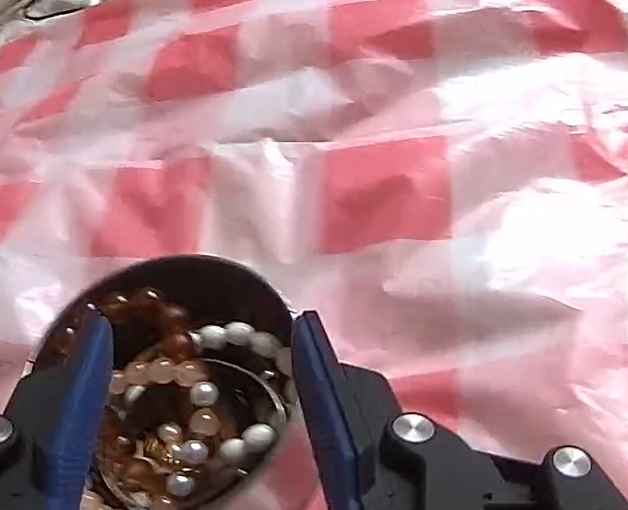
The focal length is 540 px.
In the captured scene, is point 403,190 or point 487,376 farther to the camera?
point 403,190

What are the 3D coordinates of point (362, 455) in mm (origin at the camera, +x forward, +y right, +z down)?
(78, 8, 30)

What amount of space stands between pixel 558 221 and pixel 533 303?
42 mm

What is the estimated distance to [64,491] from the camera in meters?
0.071

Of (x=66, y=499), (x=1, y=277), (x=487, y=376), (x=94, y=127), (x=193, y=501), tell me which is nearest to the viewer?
(x=66, y=499)

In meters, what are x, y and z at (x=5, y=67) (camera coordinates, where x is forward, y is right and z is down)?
(0.416, -0.280, -0.172)

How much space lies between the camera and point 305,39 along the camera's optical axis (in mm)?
288

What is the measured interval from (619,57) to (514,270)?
5.87 inches

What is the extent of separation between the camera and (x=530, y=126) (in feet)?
0.743

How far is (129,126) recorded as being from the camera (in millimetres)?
294

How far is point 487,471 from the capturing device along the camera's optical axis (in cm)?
7.8

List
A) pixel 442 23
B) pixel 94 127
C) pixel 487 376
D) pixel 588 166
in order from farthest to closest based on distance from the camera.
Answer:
pixel 94 127, pixel 442 23, pixel 588 166, pixel 487 376

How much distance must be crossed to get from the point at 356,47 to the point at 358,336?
159 mm

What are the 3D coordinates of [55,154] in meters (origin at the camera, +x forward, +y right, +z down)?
(0.294, -0.154, -0.059)

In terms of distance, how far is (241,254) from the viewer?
0.758 feet

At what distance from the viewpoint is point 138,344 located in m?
0.185

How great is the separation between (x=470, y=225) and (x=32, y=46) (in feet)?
1.399

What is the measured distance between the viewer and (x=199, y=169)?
258 millimetres

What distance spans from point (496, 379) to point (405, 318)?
43mm

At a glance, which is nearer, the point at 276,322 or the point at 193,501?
the point at 193,501

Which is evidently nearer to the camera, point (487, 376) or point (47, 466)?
point (47, 466)

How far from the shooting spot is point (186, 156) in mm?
264

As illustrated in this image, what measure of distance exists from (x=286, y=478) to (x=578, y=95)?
0.690 ft
